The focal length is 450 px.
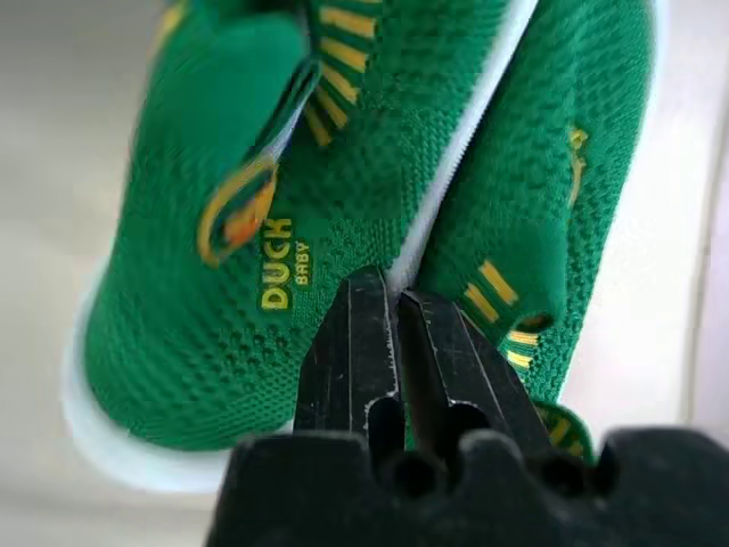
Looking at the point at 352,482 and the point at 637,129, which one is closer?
the point at 352,482

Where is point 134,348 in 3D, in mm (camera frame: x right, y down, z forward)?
(-48, 16, 95)

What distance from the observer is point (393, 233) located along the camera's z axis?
100 millimetres

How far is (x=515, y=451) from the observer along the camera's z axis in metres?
0.058

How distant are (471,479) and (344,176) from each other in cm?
6.7

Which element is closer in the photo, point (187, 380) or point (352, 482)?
point (352, 482)

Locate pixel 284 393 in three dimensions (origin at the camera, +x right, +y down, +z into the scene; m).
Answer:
(-0.018, 0.029, 0.106)

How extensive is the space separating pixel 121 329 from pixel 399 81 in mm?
77

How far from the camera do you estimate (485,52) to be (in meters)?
0.086

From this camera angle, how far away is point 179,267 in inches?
3.53

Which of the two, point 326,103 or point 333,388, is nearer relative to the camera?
point 333,388

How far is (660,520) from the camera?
48 mm

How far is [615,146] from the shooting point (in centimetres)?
10.4

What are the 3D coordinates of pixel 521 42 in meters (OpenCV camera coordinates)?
(0.032, -0.045, 0.088)

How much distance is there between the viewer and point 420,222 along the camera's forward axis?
0.098 metres

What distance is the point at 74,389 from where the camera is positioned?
0.104 m

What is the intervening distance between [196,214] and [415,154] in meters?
0.045

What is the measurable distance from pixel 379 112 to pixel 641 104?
6.4 cm

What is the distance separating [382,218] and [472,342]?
0.120 ft

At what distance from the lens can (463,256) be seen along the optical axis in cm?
9.8
